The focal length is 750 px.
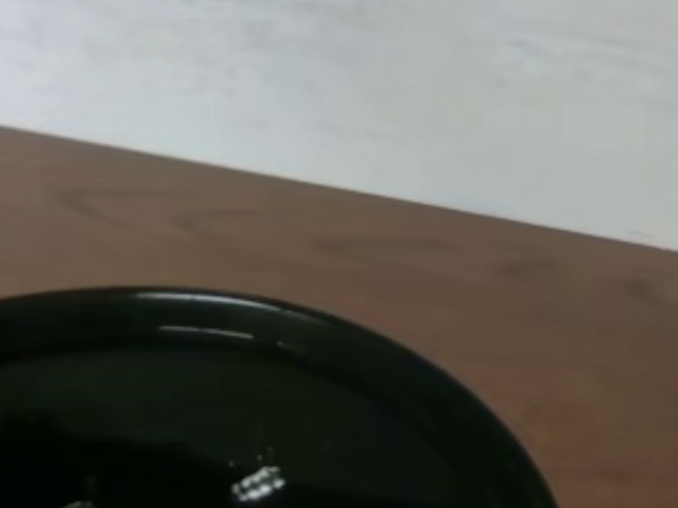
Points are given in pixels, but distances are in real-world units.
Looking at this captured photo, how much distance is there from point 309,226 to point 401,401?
0.219 m

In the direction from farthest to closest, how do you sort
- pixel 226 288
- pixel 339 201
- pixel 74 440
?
pixel 339 201, pixel 226 288, pixel 74 440

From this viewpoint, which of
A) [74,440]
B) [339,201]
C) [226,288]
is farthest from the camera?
[339,201]

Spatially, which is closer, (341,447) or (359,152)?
(341,447)

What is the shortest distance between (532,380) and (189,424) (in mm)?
187

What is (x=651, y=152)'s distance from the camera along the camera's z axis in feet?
1.810

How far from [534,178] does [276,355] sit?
0.281 meters

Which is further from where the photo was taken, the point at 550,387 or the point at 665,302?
the point at 665,302

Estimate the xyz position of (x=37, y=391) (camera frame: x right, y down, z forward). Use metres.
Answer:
(-0.141, 0.067, 0.382)

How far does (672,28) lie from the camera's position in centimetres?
51.0

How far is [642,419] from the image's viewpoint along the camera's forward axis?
38.6 centimetres

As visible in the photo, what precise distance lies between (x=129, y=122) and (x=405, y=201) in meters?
0.235

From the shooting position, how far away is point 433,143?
0.596 metres

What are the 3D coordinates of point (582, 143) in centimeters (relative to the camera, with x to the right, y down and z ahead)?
(19.0, -8.7, 56.4)

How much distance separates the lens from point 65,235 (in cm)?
53.2

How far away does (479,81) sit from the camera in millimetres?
565

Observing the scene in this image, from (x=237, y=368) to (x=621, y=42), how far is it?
35.5 cm

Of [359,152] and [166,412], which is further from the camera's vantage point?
[359,152]

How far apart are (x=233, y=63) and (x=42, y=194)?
170 mm

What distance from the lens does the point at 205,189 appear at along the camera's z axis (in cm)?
61.4

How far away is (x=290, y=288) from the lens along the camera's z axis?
48.9cm

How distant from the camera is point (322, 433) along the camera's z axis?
1.191 feet

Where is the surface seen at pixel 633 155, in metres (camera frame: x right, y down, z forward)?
(0.229, -0.078, 0.556)
